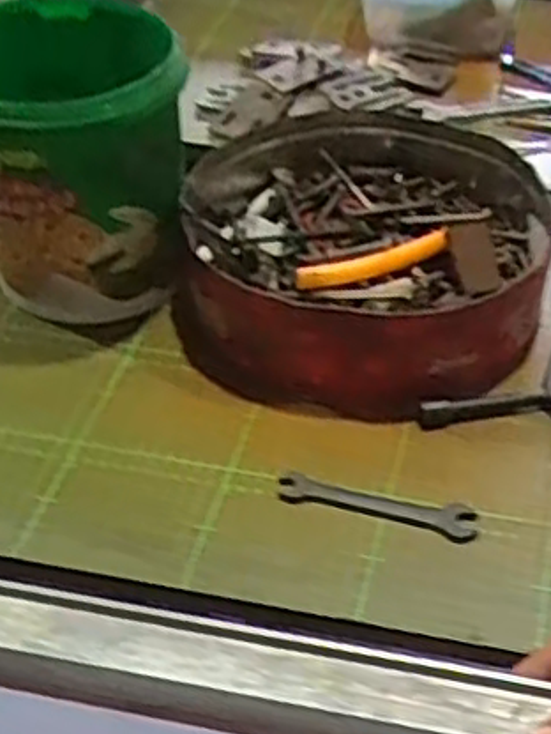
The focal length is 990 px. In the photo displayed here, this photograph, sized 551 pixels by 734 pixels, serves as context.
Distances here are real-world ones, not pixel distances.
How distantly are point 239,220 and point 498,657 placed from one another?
41.2cm

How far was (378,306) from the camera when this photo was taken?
0.721 meters

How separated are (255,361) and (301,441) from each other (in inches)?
2.48

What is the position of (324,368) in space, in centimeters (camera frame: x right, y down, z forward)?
(3.2, 0.3, 65.7)

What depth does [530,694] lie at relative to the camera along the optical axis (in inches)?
18.11

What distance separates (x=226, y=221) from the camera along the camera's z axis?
795 millimetres

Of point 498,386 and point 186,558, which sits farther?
point 498,386

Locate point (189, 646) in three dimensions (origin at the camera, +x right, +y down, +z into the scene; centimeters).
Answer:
(-4.4, 14.1, 49.0)

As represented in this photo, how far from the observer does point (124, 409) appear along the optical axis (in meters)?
0.668

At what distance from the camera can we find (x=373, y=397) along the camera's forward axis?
0.664 m

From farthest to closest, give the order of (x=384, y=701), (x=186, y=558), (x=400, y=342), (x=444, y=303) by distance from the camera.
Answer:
(x=444, y=303) > (x=400, y=342) > (x=186, y=558) > (x=384, y=701)

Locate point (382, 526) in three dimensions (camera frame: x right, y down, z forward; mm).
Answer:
(65, 96, 593)

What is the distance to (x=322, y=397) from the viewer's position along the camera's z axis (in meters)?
0.669

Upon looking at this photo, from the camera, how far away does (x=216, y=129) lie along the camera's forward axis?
37.43 inches

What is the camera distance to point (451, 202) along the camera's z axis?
78.6cm

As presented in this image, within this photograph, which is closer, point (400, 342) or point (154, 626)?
point (154, 626)

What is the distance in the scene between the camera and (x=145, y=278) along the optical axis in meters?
0.760

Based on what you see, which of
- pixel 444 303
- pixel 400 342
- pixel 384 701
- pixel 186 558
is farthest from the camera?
pixel 444 303

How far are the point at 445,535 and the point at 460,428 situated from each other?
93 millimetres

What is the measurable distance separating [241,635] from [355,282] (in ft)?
1.010

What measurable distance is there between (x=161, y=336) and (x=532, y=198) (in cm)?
31.0

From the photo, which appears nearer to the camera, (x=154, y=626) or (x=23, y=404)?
(x=154, y=626)

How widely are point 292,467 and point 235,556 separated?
75 millimetres
